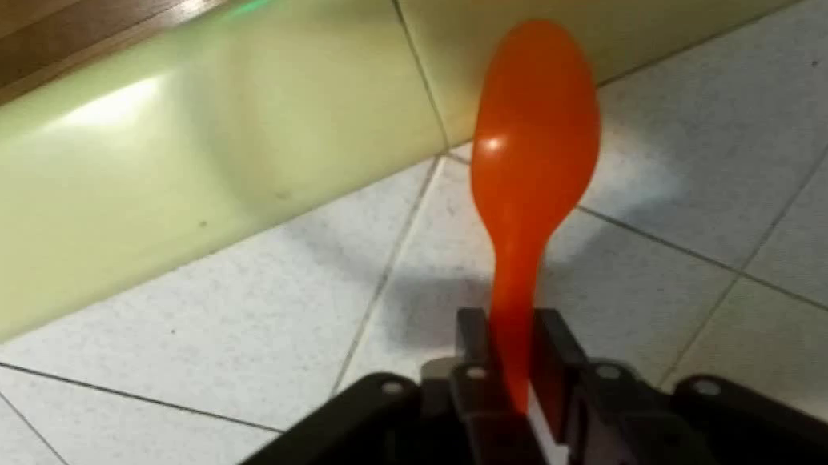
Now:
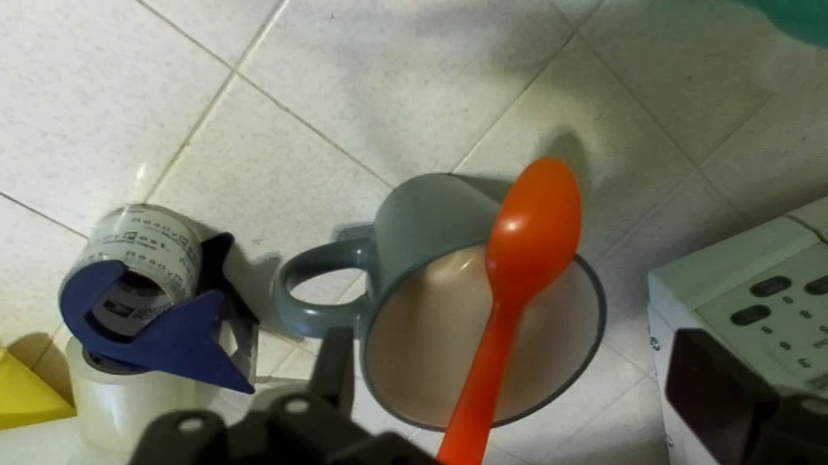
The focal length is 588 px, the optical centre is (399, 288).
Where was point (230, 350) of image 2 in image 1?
out of view
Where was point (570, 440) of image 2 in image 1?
out of view
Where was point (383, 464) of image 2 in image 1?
on the gripper
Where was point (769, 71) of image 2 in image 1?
out of view
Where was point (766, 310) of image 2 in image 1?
out of view
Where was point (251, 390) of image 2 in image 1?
out of view
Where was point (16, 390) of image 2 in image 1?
out of view
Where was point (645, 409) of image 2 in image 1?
out of view
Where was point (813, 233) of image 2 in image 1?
out of view
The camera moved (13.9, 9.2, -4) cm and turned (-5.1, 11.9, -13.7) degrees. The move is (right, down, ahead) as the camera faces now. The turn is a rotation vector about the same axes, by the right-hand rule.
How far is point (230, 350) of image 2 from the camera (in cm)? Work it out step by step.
Same point in image 1: out of view, so can't triangulate
Depth by eye ≈ 28.8 cm
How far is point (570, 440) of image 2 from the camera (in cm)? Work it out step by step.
Same point in image 1: out of view, so can't triangulate
Depth by eye ≈ 42.8 cm
